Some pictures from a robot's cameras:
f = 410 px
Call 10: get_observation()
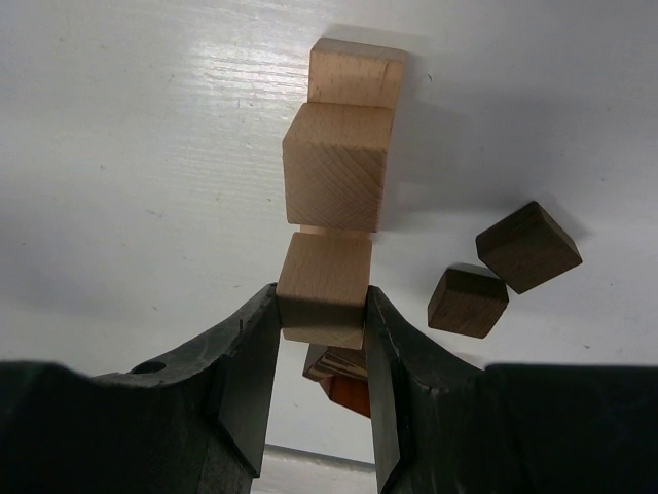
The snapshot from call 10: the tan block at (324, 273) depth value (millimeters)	139
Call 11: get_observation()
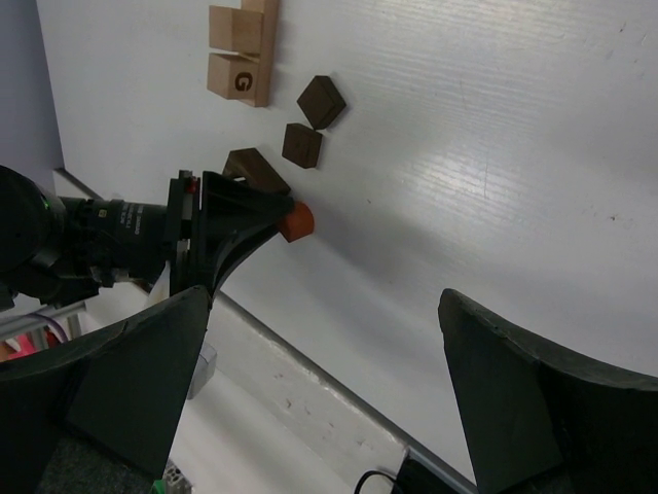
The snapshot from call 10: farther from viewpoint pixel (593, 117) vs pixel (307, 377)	pixel (307, 377)
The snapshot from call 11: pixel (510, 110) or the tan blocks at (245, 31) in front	pixel (510, 110)
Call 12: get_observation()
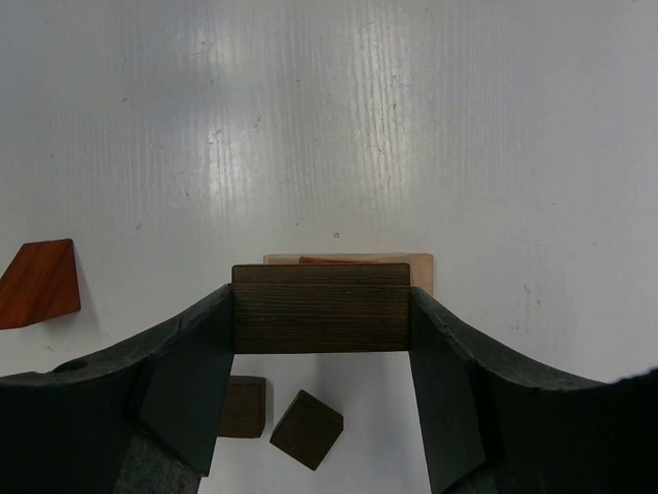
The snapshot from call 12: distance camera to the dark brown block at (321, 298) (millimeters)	134
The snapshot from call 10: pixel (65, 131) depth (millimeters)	175
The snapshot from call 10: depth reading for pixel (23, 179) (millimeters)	197
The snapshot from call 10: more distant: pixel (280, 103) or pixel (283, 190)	pixel (283, 190)
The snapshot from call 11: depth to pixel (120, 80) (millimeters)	521
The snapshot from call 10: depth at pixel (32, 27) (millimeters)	148
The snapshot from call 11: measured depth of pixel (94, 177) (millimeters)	669
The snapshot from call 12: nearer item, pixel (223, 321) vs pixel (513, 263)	pixel (223, 321)
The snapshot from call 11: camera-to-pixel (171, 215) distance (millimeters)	273
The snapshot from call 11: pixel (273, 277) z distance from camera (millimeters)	432
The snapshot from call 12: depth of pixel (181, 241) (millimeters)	229
